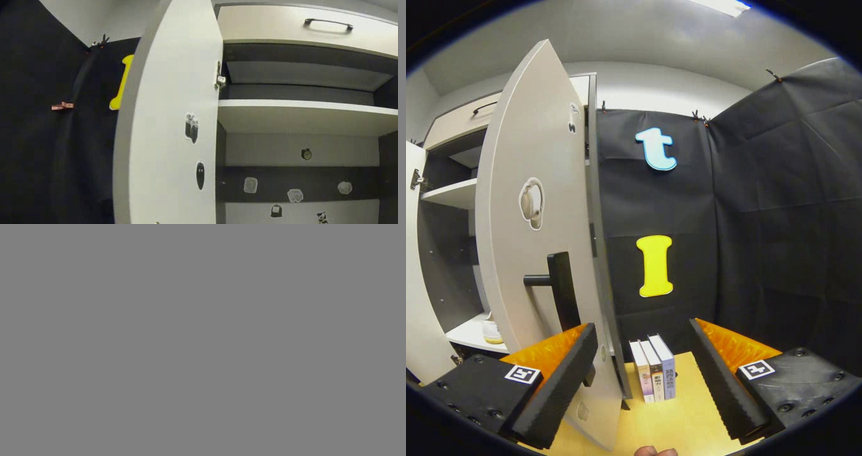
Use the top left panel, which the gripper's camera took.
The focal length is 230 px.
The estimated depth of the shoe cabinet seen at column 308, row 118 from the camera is 46 cm.
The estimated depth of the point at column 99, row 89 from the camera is 101 cm.
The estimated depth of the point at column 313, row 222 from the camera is 49 cm.
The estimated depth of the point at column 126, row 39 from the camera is 115 cm.
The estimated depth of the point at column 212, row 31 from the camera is 37 cm.
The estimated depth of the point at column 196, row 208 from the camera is 25 cm.
